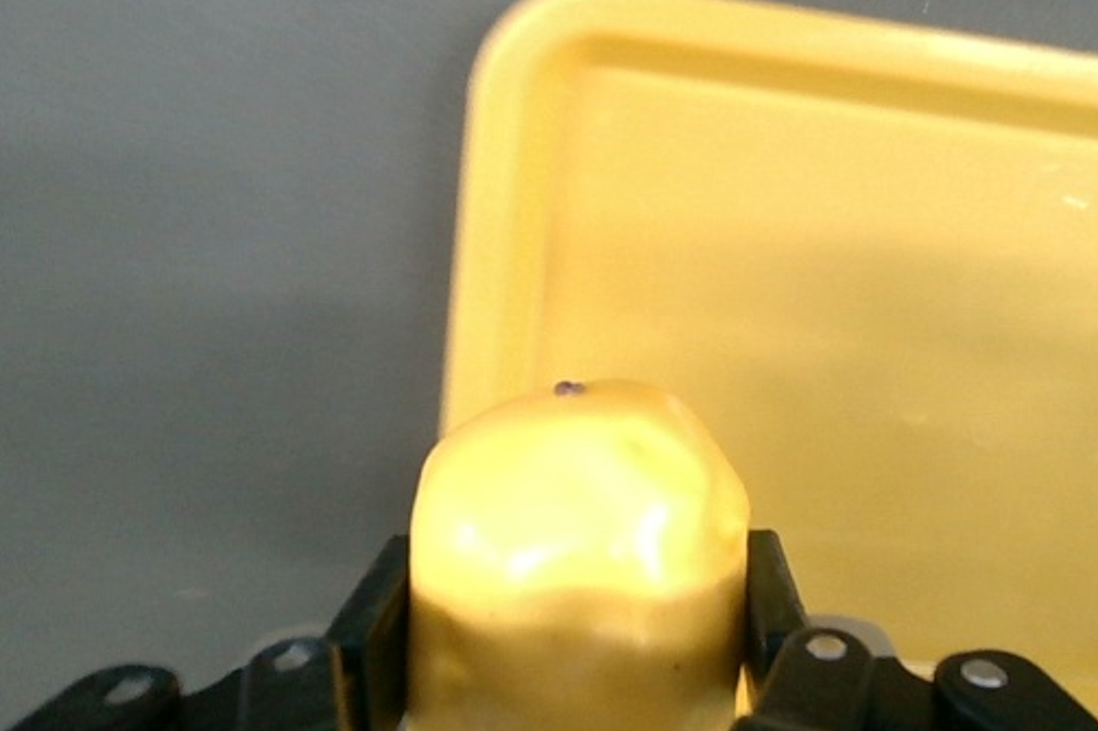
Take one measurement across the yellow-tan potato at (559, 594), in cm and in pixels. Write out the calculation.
True size ≈ 5.1 cm
Edges: (411, 594), (743, 594)
Size in the image = 743 − 411 = 332 px
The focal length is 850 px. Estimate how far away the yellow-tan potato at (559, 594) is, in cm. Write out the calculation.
Depth = focal length × true size ÷ size in the image = 850 × 5.1 ÷ 332 = 13.1 cm
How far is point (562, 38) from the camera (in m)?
0.249
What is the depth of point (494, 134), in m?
0.247
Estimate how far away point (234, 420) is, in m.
0.293
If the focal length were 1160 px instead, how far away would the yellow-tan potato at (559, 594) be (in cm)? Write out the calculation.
Depth = focal length × true size ÷ size in the image = 1160 × 5.1 ÷ 332 = 17.8 cm
